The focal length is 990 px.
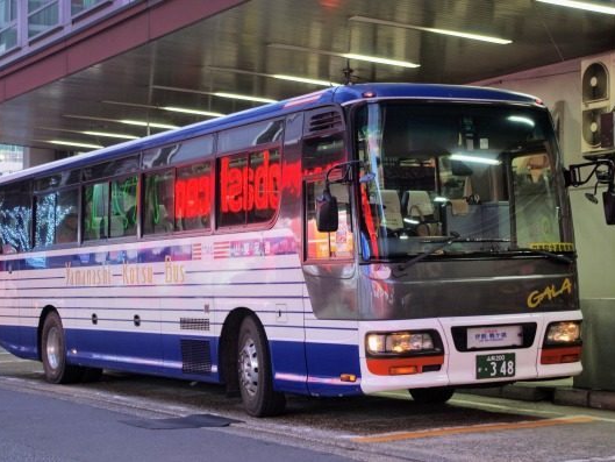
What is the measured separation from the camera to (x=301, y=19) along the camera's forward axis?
14094 mm

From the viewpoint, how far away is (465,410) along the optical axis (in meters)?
10.9

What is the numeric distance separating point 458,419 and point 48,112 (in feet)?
47.4

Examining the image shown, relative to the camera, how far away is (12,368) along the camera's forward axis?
1814cm

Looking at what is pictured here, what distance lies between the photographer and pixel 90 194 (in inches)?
564

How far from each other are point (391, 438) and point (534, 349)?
1.61m

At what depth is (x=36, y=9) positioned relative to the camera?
26.9 meters

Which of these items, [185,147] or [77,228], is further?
[77,228]

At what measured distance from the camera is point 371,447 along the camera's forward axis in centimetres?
855

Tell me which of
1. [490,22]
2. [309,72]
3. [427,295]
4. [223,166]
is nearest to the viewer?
[427,295]

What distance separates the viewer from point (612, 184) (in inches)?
378

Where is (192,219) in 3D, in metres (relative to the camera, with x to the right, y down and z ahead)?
(-1.37, -0.14, 11.74)

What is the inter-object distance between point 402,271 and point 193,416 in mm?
3437

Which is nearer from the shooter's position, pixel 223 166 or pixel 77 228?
pixel 223 166

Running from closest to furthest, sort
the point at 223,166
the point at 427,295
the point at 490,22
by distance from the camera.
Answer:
the point at 427,295
the point at 223,166
the point at 490,22

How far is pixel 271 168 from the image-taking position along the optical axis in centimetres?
1038

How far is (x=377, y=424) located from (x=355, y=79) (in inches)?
378

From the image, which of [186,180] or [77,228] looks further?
[77,228]

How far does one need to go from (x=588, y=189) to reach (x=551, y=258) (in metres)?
6.28

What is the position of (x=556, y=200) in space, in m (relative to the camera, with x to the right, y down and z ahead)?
(2.44, -0.30, 9.67)

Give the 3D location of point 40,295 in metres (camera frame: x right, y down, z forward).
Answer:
(-4.21, 1.01, 15.53)

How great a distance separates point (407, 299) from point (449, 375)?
0.80m

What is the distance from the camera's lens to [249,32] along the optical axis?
1481 cm
